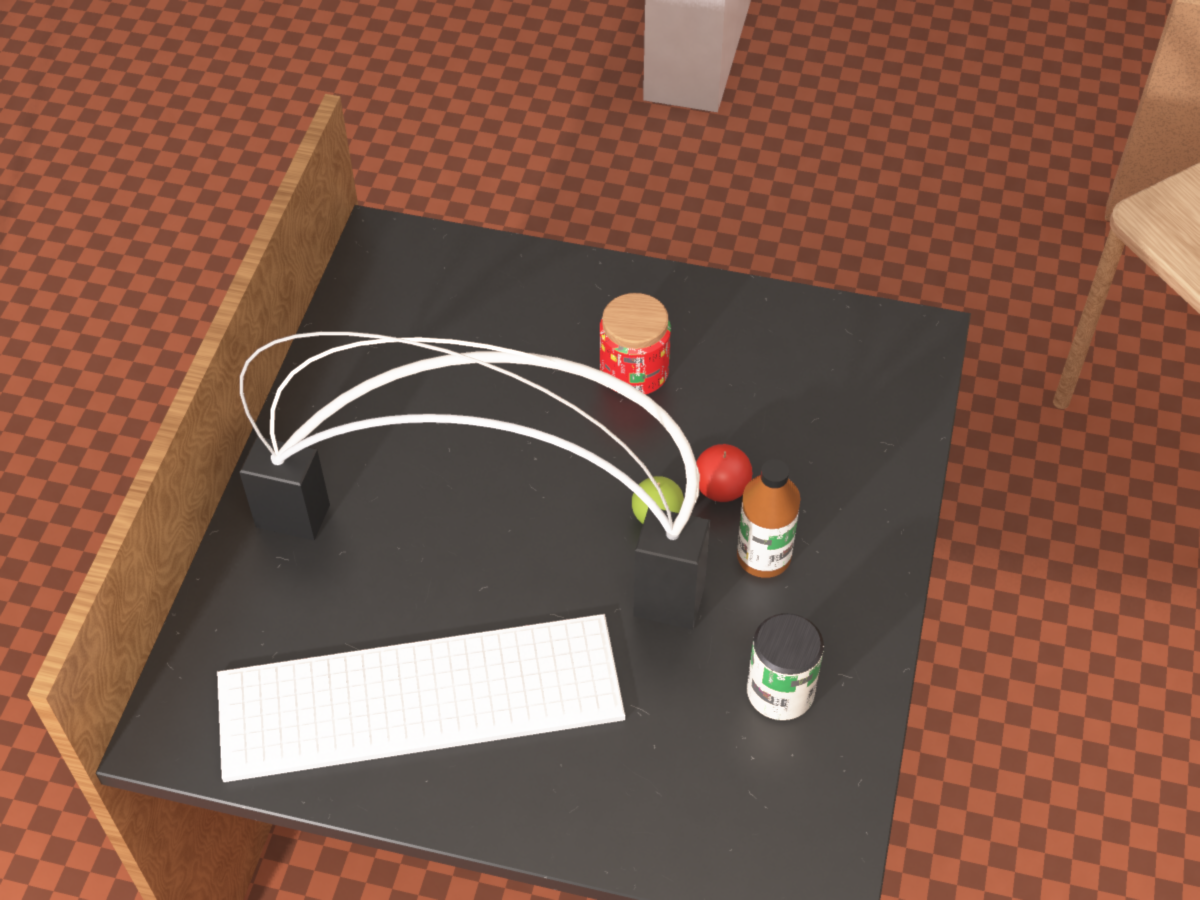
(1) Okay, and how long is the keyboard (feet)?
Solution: 1.4 ft
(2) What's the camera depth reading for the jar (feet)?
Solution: 6.8 ft
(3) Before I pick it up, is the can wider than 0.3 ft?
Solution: no
